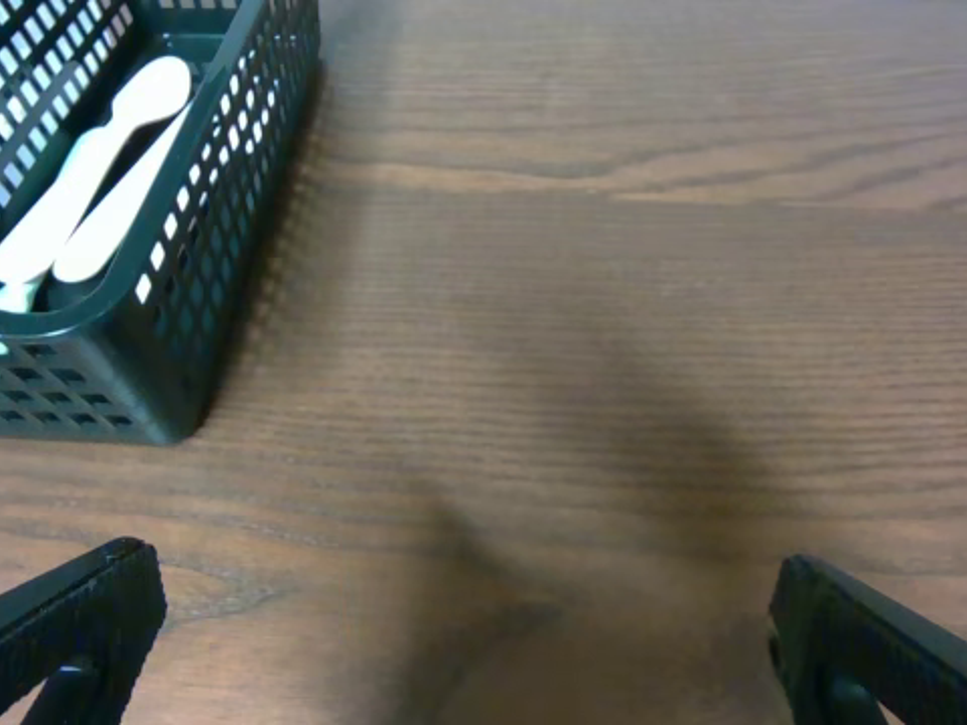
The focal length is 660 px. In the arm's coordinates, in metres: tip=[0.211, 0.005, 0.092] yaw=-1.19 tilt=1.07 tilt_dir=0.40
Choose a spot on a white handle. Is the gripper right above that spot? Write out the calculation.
White handle: at (89, 250)
Going straight down, the gripper lands at: (477, 714)
Error right in the image ~ -0.164 m
Error up in the image ~ 0.172 m
Image right, in the arm's axes = (cos(yaw), sin(yaw)) = (cos(-1.19), sin(-1.19)) = (0.372, -0.928)
Image up, in the arm's axes = (-sin(yaw), cos(yaw)) = (0.928, 0.372)
Move = error right * image right + error up * image up = -0.164 * (0.372, -0.928) + 0.172 * (0.928, 0.372) = (0.099, 0.216) m
Target = tip + move = (0.211, 0.005) + (0.099, 0.216) = (0.310, 0.221) m
Distance to move = sqrt(0.099**2 + 0.216**2) = 0.238 m
Lined up (within 0.02 m)? 0.238 >= 0.02, so no
